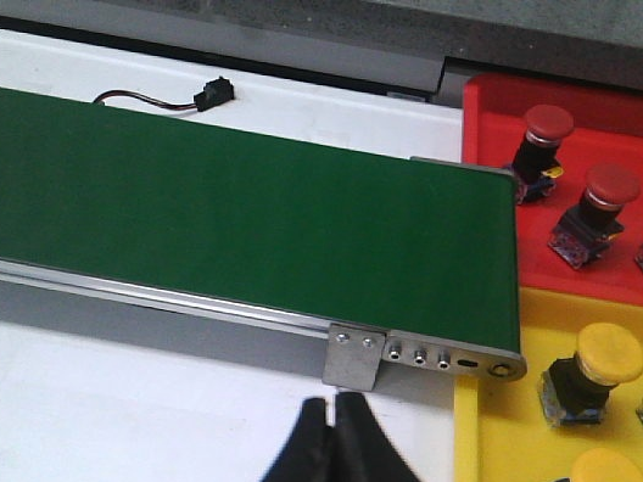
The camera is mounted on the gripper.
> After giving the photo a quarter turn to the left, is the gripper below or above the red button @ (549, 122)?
Below
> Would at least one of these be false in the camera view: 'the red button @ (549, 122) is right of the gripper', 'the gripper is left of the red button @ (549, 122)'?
No
